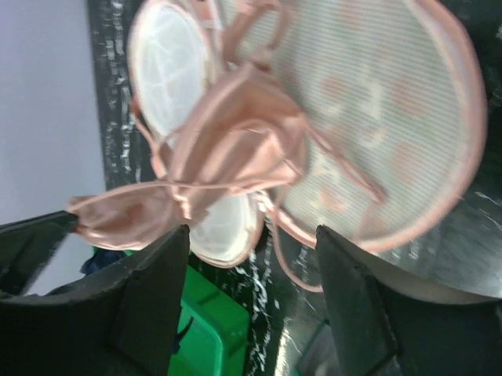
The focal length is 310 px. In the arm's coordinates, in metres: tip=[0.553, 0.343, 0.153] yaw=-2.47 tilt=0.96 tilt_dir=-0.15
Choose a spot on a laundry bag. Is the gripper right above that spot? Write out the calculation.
Laundry bag: at (392, 102)
Spot straight below the gripper: (369, 187)
Offset right in the image ≈ 0.014 m
Offset up in the image ≈ 0.064 m
Image right, in the arm's axes = (cos(yaw), sin(yaw)) = (cos(-2.47), sin(-2.47)) = (-0.783, -0.622)
Image up, in the arm's axes = (-sin(yaw), cos(yaw)) = (0.622, -0.783)
Move = offset right × image right + offset up × image up = 0.014 × (-0.783, -0.622) + 0.064 × (0.622, -0.783) = (0.029, -0.059) m
New position = tip + move = (0.553, 0.343) + (0.029, -0.059) = (0.582, 0.284) m
Length of the move = √(0.029² + (-0.059)²) = 0.066 m
Lined up (within 0.02 m)? 0.066 ≥ 0.02, so no
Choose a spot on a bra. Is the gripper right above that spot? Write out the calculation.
Bra: at (236, 132)
Spot straight below the gripper: (369, 187)
Offset right in the image ≈ -0.102 m
Offset up in the image ≈ 0.042 m
Image right, in the arm's axes = (cos(yaw), sin(yaw)) = (cos(-2.47), sin(-2.47)) = (-0.783, -0.622)
Image up, in the arm's axes = (-sin(yaw), cos(yaw)) = (0.622, -0.783)
Move = offset right × image right + offset up × image up = -0.102 × (-0.783, -0.622) + 0.042 × (0.622, -0.783) = (0.106, 0.031) m
New position = tip + move = (0.553, 0.343) + (0.106, 0.031) = (0.659, 0.374) m
Length of the move = √(0.106² + 0.031²) = 0.110 m
Lined up (within 0.02 m)? 0.110 ≥ 0.02, so no
